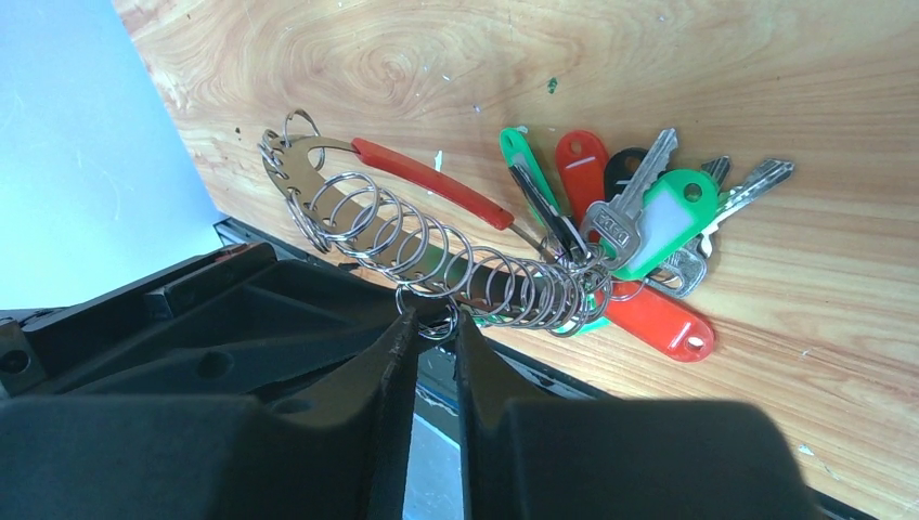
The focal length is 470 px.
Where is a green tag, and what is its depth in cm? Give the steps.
Location: (681, 197)
Opposite edges: (644, 208), (682, 246)
Size in the image = √((682 − 644)² + (246 − 208)²) = 54 px
True size ≈ 1.8 cm
Distance from the camera = focal length × true size / size in the image = 470 × 1.8 / 54 = 15.7 cm
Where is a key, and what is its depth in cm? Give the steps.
Location: (771, 173)
Opposite edges: (700, 242), (782, 160)
Size in the image = √((782 − 700)² + (242 − 160)²) = 116 px
True size ≈ 3.5 cm
Distance from the camera = focal length × true size / size in the image = 470 × 3.5 / 116 = 14.2 cm
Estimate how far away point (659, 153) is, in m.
0.152
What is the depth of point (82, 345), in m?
0.136
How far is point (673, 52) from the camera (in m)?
0.140
